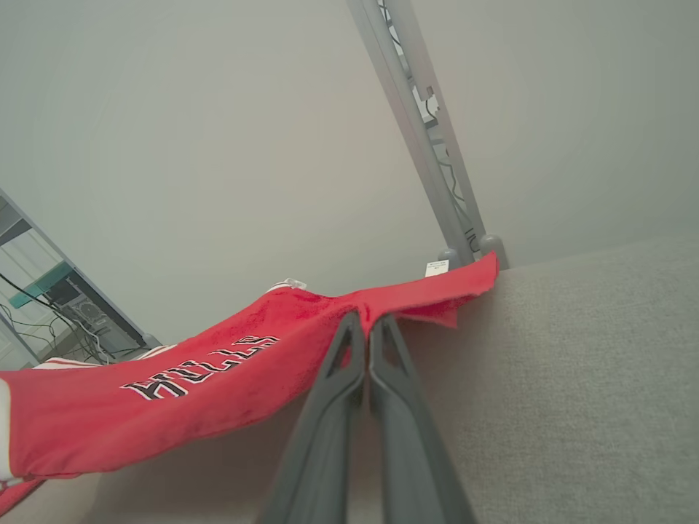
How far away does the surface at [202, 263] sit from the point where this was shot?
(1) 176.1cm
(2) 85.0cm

2

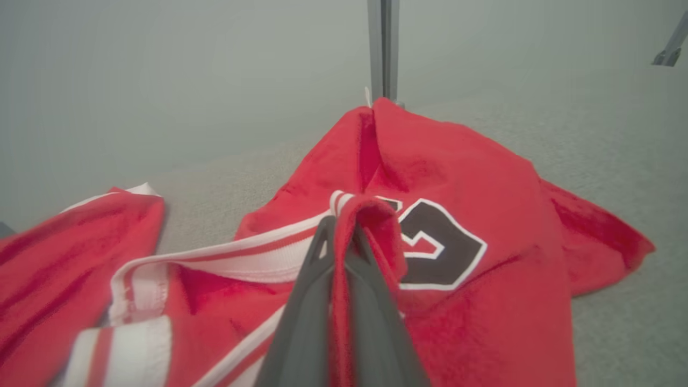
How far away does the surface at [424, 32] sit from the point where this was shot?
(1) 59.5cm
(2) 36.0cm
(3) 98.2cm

1

